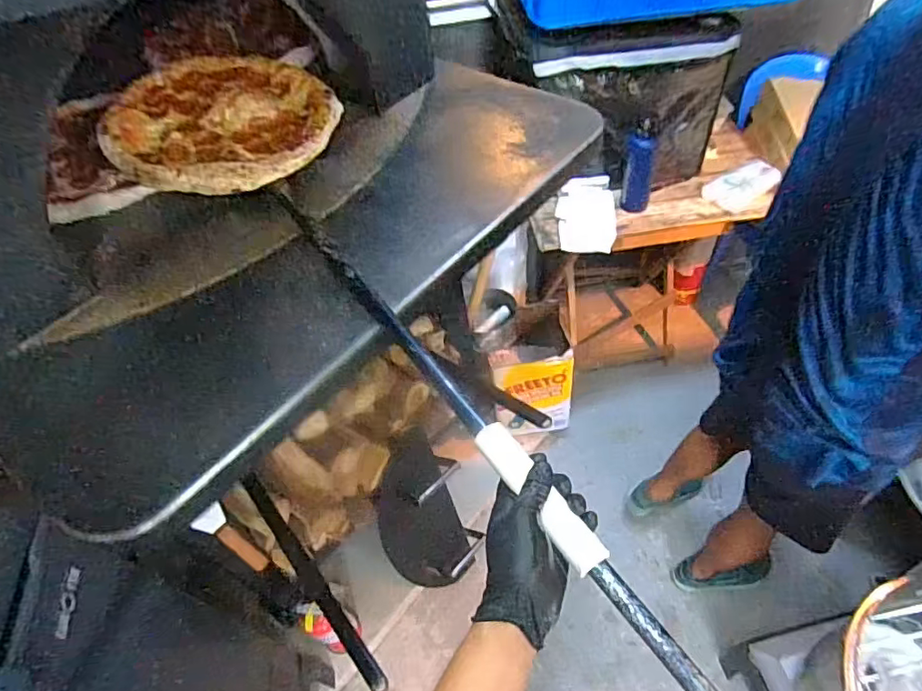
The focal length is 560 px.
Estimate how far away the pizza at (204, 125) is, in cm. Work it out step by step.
Endpoints: (99, 122), (335, 130)
Physical size: about 30.6 cm
Apparent size = sqrt((335 - 99)^2 + (130 - 122)^2) = 236 px
Depth = focal length * physical size / apparent size = 560 * 30.6 / 236 = 72.6 cm
